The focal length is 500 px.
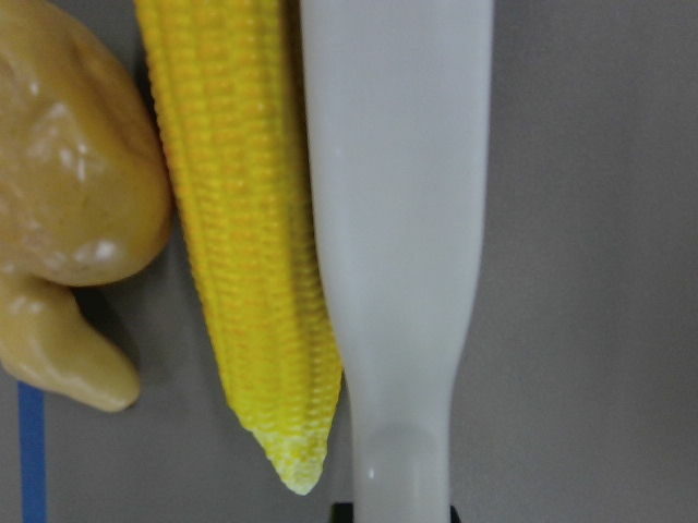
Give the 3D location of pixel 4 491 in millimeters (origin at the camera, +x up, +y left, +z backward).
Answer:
(-96, 143, -207)

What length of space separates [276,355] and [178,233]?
6.1 cm

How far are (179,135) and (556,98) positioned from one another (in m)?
0.12

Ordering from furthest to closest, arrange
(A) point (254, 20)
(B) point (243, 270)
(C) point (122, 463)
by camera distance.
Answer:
(C) point (122, 463)
(B) point (243, 270)
(A) point (254, 20)

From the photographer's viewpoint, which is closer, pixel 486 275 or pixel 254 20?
pixel 254 20

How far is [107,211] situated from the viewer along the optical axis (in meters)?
0.13

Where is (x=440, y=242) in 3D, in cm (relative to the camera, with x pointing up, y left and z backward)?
(0.4, -1.9, -10.8)

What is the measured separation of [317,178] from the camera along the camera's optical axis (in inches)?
4.30

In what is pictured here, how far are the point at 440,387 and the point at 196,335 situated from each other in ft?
0.35

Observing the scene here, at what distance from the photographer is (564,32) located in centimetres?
16.0

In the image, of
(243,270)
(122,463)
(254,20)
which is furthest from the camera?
(122,463)

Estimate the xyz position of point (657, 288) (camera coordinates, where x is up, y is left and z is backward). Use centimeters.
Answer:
(-1.0, -11.2, -18.4)

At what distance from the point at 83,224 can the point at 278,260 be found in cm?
5.1

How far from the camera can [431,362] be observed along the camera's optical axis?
0.375 ft

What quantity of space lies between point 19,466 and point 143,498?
5.1 cm

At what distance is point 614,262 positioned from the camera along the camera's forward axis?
0.18 metres

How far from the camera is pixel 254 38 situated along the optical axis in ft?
0.39

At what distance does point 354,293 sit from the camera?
111 millimetres

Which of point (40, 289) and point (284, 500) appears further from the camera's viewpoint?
point (284, 500)

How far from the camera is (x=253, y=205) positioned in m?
0.13

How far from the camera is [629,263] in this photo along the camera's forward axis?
0.594 ft

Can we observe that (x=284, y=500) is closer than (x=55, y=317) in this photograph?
No

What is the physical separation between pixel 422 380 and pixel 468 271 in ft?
0.09
